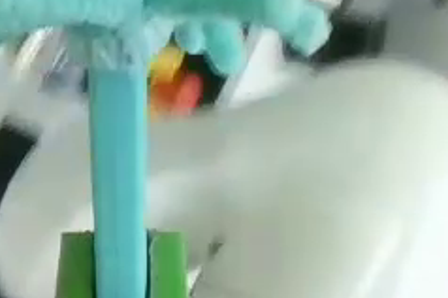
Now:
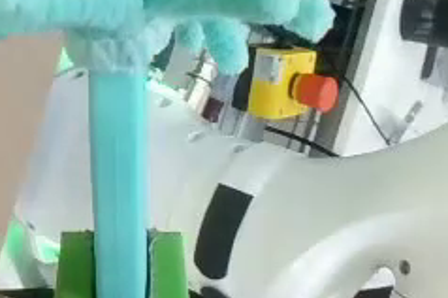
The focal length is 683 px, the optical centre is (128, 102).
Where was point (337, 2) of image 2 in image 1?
hidden
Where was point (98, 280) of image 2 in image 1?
on the gripper
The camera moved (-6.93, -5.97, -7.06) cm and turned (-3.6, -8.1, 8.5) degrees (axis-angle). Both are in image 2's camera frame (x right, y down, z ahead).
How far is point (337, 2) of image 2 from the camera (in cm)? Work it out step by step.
Same point in image 1: hidden, so can't triangulate
Estimated depth ≈ 78.2 cm
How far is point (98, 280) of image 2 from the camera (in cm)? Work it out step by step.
Same point in image 1: it moves with the camera, so can't triangulate
Estimated depth ≈ 12.7 cm
